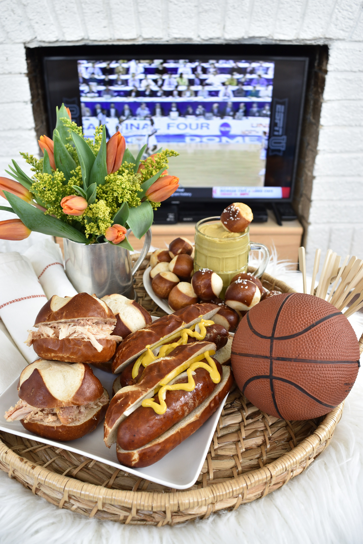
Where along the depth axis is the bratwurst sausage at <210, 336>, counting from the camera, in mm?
669 millimetres
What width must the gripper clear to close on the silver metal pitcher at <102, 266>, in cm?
10.0 centimetres
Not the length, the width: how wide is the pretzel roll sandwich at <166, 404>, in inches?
3.1 inches
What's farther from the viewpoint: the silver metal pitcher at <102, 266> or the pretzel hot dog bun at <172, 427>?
The silver metal pitcher
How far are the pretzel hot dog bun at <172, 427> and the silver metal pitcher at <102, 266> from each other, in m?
0.259 metres
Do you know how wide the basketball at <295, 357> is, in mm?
137 millimetres
